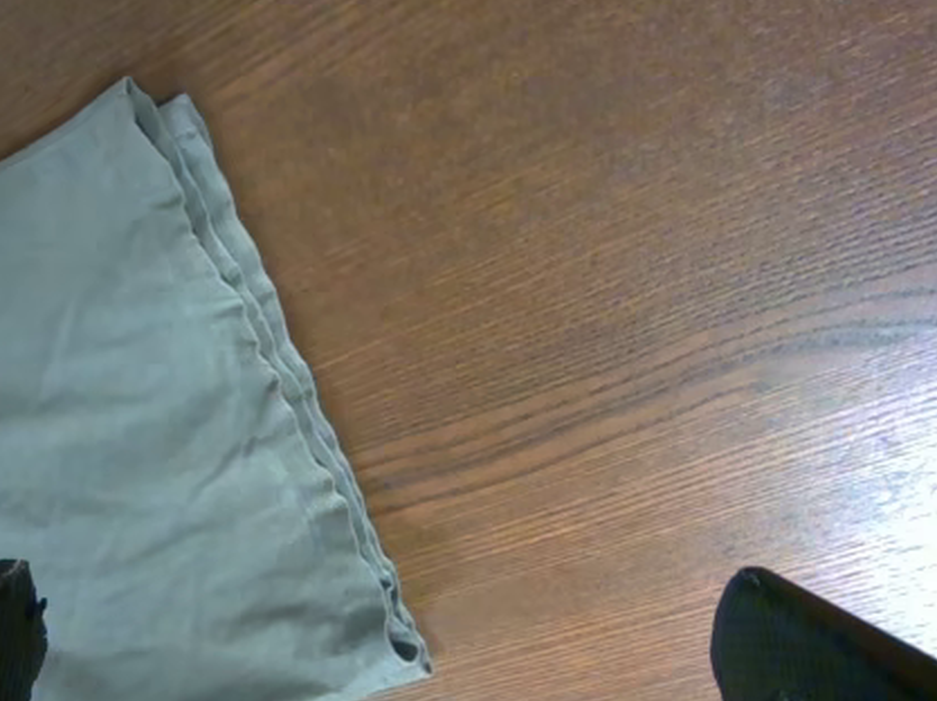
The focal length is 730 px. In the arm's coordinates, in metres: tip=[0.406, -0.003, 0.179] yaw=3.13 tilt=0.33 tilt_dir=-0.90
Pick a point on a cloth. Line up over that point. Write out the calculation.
Cloth: at (7, 385)
Going straight down, the gripper lands at: (486, 343)
Offset right in the image ≈ -0.212 m
Offset up in the image ≈ -0.027 m
Image right, in the arm's axes = (cos(yaw), sin(yaw)) = (cos(3.13), sin(3.13)) = (-1.000, 0.012)
Image up, in the arm's axes = (-sin(yaw), cos(yaw)) = (-0.012, -1.000)
Move = offset right · image right + offset up · image up = -0.212 · (-1.000, 0.012) + (-0.027) · (-0.012, -1.000) = (0.212, 0.024) m
Goal = tip + move = (0.406, -0.003) + (0.212, 0.024) = (0.618, 0.021) m
Distance to move = √(0.212² + 0.024²) = 0.213 m
Lined up already (within 0.02 m)? 0.213 ≥ 0.02, so no
